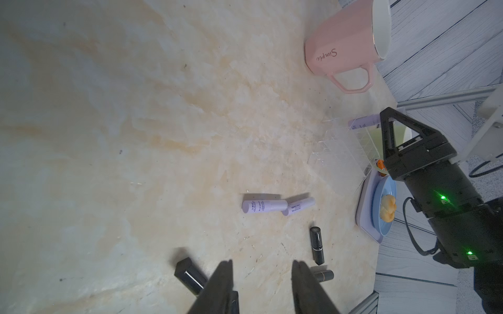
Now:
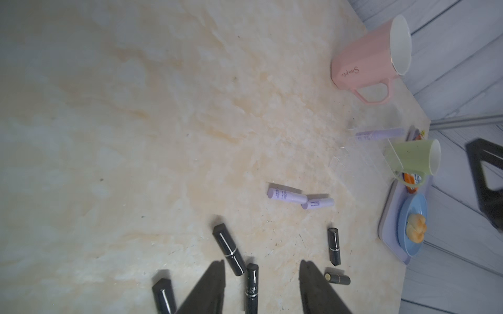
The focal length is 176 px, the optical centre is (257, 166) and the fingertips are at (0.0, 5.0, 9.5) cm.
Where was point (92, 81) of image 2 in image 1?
out of view
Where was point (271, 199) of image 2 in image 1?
[246, 213]
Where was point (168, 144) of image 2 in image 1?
[90, 168]
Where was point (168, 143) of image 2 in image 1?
[89, 167]
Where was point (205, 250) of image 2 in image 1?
[168, 294]
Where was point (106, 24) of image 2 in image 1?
out of view
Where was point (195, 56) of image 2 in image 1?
[119, 34]
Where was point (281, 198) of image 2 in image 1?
[259, 210]
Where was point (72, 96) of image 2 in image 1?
out of view
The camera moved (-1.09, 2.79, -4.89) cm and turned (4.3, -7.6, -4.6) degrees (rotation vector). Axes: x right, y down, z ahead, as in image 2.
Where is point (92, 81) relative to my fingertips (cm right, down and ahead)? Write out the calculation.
In image 1: out of view, so can't triangulate
Depth by eye ≈ 17.0 cm
Right of the camera ≈ -16.0 cm
Down from the camera ≈ -7.7 cm
From the fingertips = (right, down, depth) - fingertips = (-16.0, -7.7, 17.0) - (0.0, 5.0, 9.5) = (-16.0, -12.7, 7.5) cm
Would the fingertips close on that exact spot? no
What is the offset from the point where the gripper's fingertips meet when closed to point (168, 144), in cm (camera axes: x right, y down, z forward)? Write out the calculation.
In image 1: (90, 168)
Lens distortion: small
With the camera's turn undone = (90, 168) rotated by (-4.3, 7.6, 4.6) degrees = (129, 169)
Parallax in x = 129 - 168 = -39 px
Pixels from centre = 129 - 257 = -128 px
Depth = (focal length * move right - pixels from centre * move ahead) / parallax = (176 * (-1.09) - (-128) * (-4.89)) / (-39) = (-191.84 - 625.92) / (-39) = -817.76 / (-39) = 21.0 cm
Right of the camera = (x - centre x) * depth / focal length = (168 - 257) * 21.0 / 176 = -10.6 cm
Down from the camera = (y - centre y) * depth / focal length = (144 - 166) * 21.0 / 176 = -2.6 cm
From the fingertips = (right, down, depth) - fingertips = (-10.6, -2.6, 21.0) - (0.0, 5.0, 9.5) = (-10.6, -7.6, 11.5) cm
Would the fingertips close on that exact spot? no
